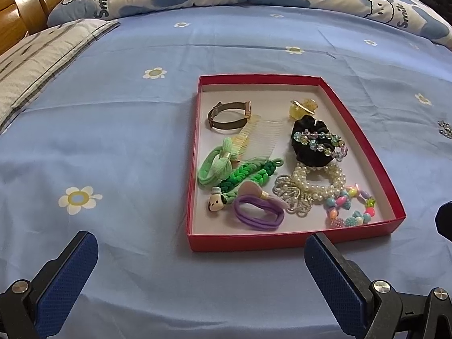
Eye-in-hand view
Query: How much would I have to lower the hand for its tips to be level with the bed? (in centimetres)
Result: 8.1
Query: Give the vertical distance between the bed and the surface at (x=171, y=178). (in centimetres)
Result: 0.0
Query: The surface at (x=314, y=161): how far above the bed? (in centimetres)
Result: 2.1
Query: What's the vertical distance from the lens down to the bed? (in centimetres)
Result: 19.8
